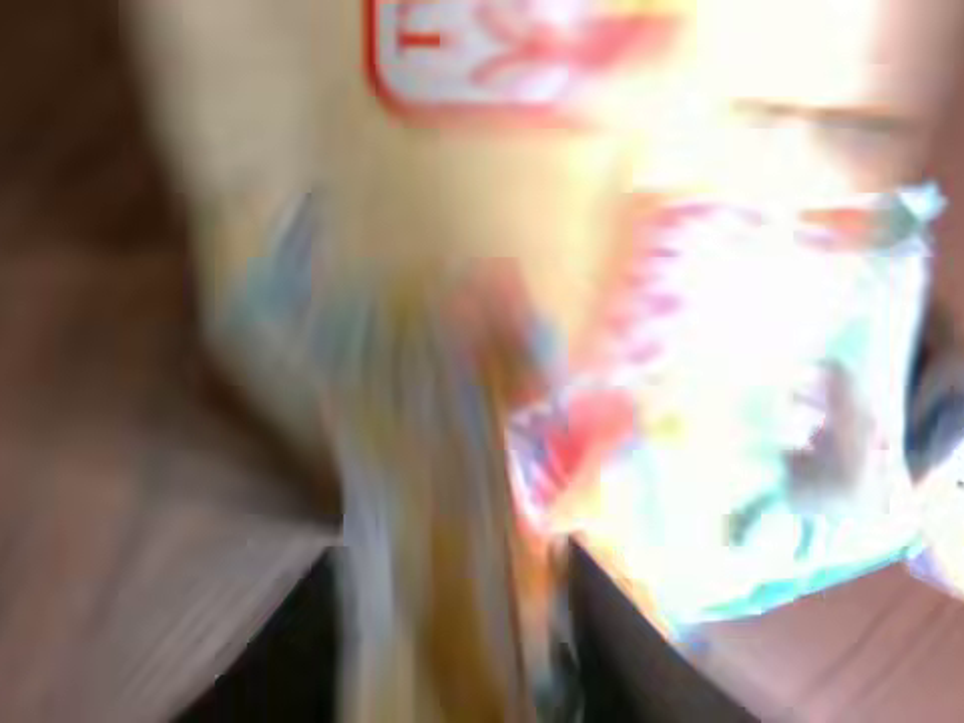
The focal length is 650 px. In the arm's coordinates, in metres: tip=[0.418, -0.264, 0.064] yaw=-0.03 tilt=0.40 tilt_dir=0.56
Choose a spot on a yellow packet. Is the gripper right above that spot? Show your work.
Yellow packet: pixel (402, 264)
Where the gripper would land: (330, 428)
Offset right in the picture ~ 0.021 m
Offset up in the picture ~ 0.042 m
Picture right, in the arm's axes = (cos(yaw), sin(yaw)) = (cos(-0.03), sin(-0.03)) = (1.000, -0.030)
Picture up, in the arm's axes = (-sin(yaw), cos(yaw)) = (0.030, 1.000)
Move = offset right * picture right + offset up * picture up = 0.021 * (1.000, -0.030) + 0.042 * (0.030, 1.000) = (0.022, 0.041) m
New position = tip + move = (0.418, -0.264) + (0.022, 0.041) = (0.440, -0.223) m
Length of the move = sqrt(0.022**2 + 0.041**2) = 0.047 m
Lined up (within 0.02 m)? 0.047 >= 0.02, so no
